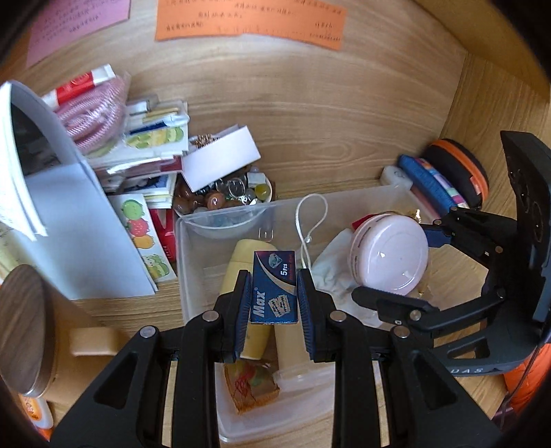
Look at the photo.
Q1. Compared with the surface at <322, 187>, is the surface at <405, 224> farther from the camera?
[1] Yes
[2] No
A1. 2

Q2. Compared with the surface at <330, 172>, is the surface at <274, 264> farther from the camera?
[1] Yes
[2] No
A2. 2

Q3. Compared with the surface at <222, 235>, is the surface at <414, 88> farther from the camera?
[1] Yes
[2] No
A3. 1

Q4. Estimate the distance between the camera and the surface at <239, 174>.
[1] 0.335 m
[2] 0.219 m
[3] 0.514 m
A4. 2

Q5. Estimate, in the real 3D scene, the distance from the surface at <405, 224> to the surface at <222, 235>.
[1] 0.159 m
[2] 0.358 m
[3] 0.106 m
[4] 0.238 m
A5. 1

